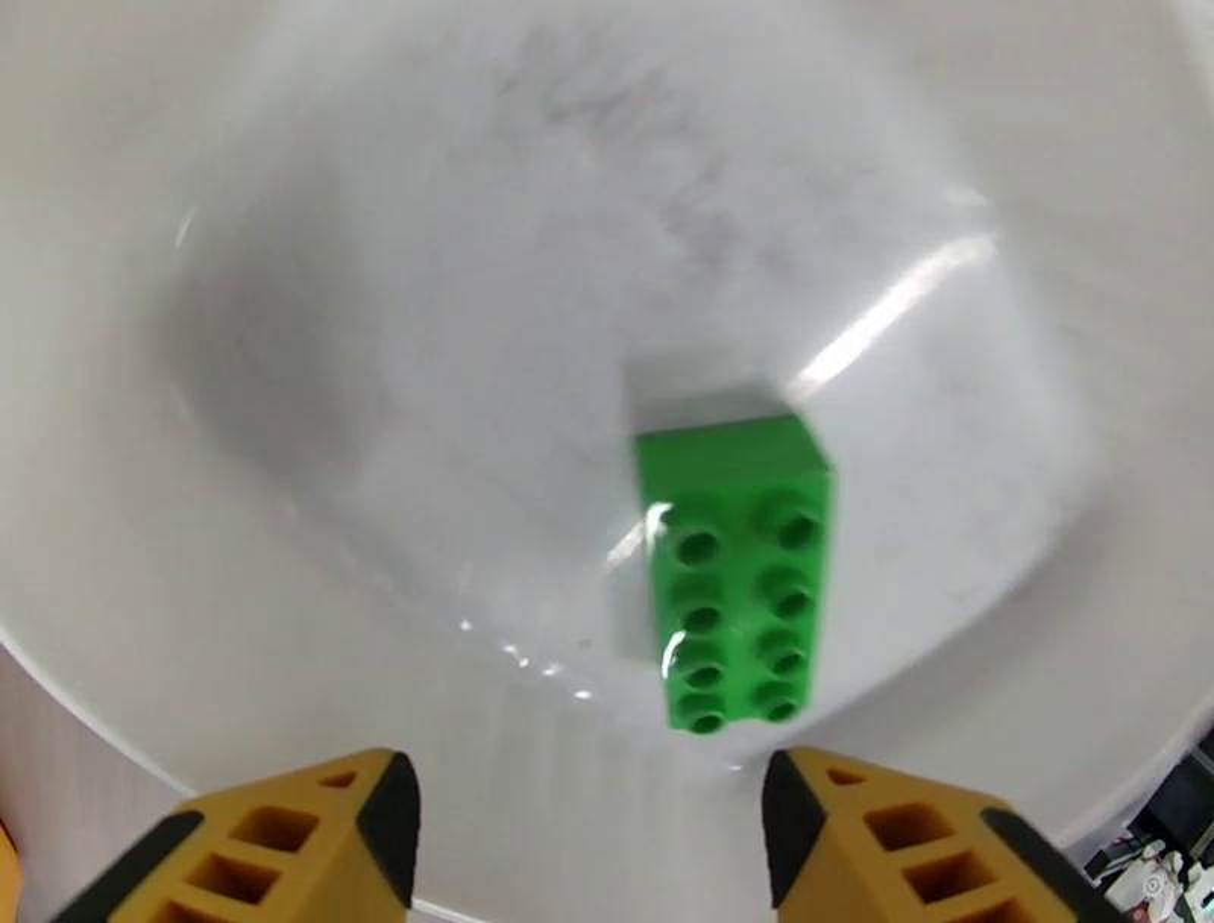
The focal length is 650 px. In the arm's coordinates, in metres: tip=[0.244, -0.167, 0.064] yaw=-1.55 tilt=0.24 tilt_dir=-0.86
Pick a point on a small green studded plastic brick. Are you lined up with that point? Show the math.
Small green studded plastic brick: pixel (735, 495)
Where the gripper would land: (569, 613)
Offset right in the picture ~ 0.026 m
Offset up in the picture ~ 0.036 m
Picture right, in the arm's axes = (cos(yaw), sin(yaw)) = (cos(-1.55), sin(-1.55)) = (0.021, -1.000)
Picture up, in the arm's axes = (-sin(yaw), cos(yaw)) = (1.000, 0.021)
Move = offset right * picture right + offset up * picture up = 0.026 * (0.021, -1.000) + 0.036 * (1.000, 0.021) = (0.037, -0.025) m
New position = tip + move = (0.244, -0.167) + (0.037, -0.025) = (0.281, -0.192) m
Length of the move = sqrt(0.037**2 + (-0.025)**2) = 0.045 m
Lined up (within 0.02 m)? 0.045 >= 0.02, so no
